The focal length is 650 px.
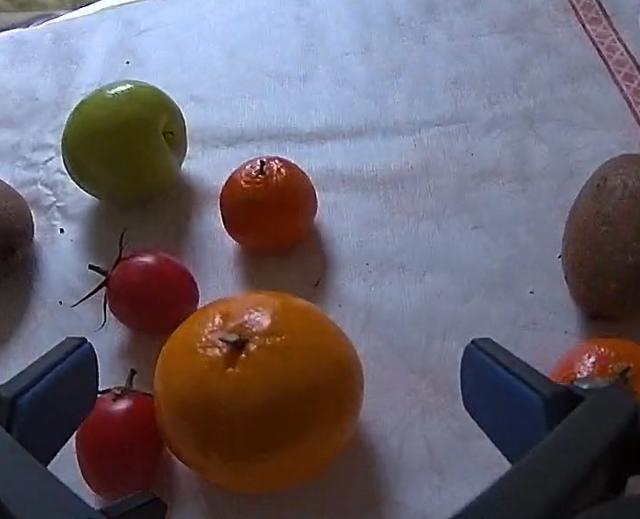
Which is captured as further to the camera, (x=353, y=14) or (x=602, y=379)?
(x=353, y=14)

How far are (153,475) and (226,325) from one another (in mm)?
62

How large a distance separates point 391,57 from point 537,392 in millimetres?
258

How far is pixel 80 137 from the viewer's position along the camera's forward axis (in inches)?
10.39

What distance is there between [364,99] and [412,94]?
23 millimetres

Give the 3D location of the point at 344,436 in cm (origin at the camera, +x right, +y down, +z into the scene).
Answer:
(0.7, 5.1, 18.4)

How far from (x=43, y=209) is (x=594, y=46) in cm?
28.9

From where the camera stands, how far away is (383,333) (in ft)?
0.756

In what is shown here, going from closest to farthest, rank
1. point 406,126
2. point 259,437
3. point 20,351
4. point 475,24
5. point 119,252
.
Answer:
point 259,437 → point 20,351 → point 119,252 → point 406,126 → point 475,24

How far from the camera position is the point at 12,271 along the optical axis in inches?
10.79

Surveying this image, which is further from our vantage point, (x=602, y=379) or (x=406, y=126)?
(x=406, y=126)

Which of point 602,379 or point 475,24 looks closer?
point 602,379

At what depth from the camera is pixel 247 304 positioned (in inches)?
7.31

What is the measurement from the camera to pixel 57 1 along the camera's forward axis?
826 millimetres

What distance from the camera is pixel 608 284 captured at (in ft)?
0.641

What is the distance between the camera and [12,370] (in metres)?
0.241

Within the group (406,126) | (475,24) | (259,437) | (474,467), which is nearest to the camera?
(259,437)

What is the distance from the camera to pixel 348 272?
24.9cm

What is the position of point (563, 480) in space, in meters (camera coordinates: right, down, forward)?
(0.029, 0.026, 0.071)

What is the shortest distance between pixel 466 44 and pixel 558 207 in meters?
0.119

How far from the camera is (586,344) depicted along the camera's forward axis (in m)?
0.190

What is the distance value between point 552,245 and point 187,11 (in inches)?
10.83

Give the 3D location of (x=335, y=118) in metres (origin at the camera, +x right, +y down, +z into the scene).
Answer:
(0.008, -0.066, 0.305)
